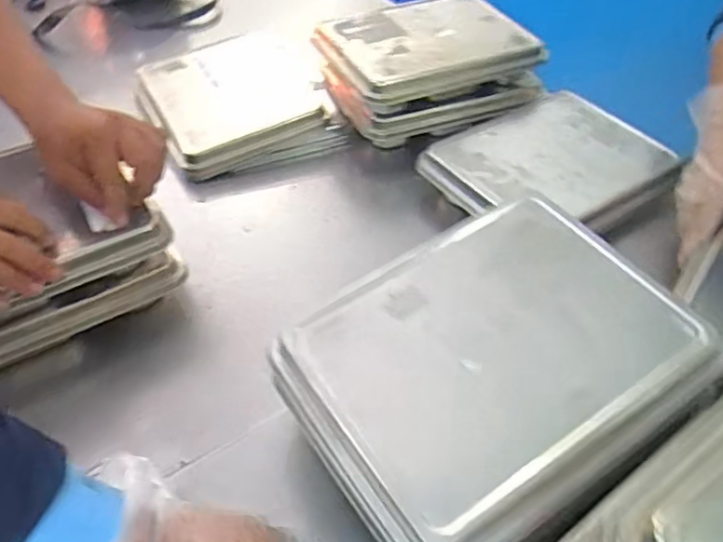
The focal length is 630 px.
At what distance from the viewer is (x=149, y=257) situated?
0.622 m

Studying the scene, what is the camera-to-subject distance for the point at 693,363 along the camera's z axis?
0.441 meters

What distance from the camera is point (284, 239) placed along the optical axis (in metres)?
0.796

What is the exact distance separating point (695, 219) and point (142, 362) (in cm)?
64.1

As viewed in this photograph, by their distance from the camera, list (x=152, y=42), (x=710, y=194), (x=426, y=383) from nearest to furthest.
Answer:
(x=426, y=383) → (x=710, y=194) → (x=152, y=42)

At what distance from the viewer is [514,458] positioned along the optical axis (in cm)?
40.5

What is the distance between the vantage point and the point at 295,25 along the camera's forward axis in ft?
5.193

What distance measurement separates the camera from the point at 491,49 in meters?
0.889

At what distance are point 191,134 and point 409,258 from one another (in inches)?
17.92

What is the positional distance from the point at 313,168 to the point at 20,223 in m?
0.424

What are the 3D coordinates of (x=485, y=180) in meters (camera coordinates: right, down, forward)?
(0.153, -0.112, 0.776)

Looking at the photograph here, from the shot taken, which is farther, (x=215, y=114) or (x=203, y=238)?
(x=215, y=114)

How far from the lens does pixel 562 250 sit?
20.07 inches

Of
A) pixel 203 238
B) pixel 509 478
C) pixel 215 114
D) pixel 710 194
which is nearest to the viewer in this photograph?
pixel 509 478

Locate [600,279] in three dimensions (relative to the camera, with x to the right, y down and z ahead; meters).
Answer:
(0.185, 0.007, 0.489)

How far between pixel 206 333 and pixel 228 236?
0.135 meters

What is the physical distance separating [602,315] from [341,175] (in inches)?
19.43

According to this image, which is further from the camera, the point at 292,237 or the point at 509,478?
the point at 292,237

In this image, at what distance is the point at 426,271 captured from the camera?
51.4 cm

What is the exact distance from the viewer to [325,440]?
0.453 m

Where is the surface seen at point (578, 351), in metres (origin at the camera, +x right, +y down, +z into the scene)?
(0.156, 0.058, 0.455)

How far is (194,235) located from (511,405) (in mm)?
477

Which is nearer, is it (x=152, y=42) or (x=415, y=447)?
(x=415, y=447)
